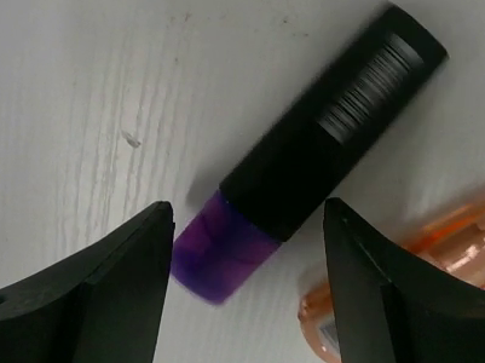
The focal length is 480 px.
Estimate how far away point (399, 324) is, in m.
0.066
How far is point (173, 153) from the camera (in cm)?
15.7
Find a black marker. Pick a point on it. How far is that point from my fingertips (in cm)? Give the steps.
Where the fingertips would meet: at (248, 210), depth ≈ 14.9 cm
Black marker: at (325, 144), depth ≈ 13.5 cm
Forward = object depth − fingertip depth = 13.5 − 14.9 = -1.4 cm
Right of the fingertips ≈ 2.2 cm
Down from the fingertips ≈ -2.0 cm
Straight-line distance = √(forward² + right² + down²) = √((-1.4)² + 2.2² + (-2.0)²) = 3.3 cm
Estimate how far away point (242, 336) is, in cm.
16.7
